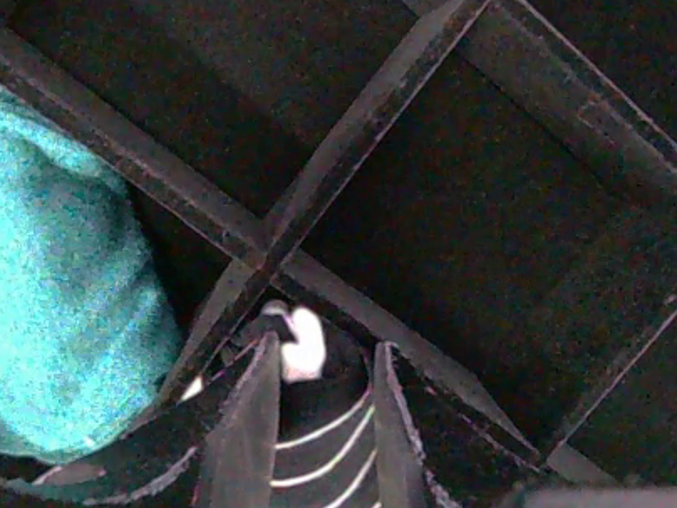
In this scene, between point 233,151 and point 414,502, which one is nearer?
point 414,502

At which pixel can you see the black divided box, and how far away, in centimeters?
(389, 91), 14.1 centimeters

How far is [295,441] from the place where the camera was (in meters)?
0.158

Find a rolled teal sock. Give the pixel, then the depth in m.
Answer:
(22,275), 0.142 m

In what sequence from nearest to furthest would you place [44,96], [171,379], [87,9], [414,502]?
[414,502]
[44,96]
[171,379]
[87,9]

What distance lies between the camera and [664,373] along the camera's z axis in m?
0.216

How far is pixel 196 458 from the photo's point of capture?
8.2 cm

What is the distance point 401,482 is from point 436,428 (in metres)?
0.017

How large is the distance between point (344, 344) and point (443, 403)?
0.057 m

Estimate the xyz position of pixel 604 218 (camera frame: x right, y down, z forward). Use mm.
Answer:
(82, -11, 200)

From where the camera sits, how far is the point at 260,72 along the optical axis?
0.182 m

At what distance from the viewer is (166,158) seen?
167 mm

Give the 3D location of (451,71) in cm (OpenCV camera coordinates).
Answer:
(3.2, -5.2, 18.7)

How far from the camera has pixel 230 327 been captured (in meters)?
0.149

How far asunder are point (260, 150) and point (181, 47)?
0.112 ft

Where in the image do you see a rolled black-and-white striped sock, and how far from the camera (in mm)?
(319, 476), 164 mm

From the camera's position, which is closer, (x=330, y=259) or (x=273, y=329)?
(x=273, y=329)

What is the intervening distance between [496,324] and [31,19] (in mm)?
157

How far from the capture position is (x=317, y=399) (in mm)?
155

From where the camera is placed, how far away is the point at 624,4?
0.617 ft
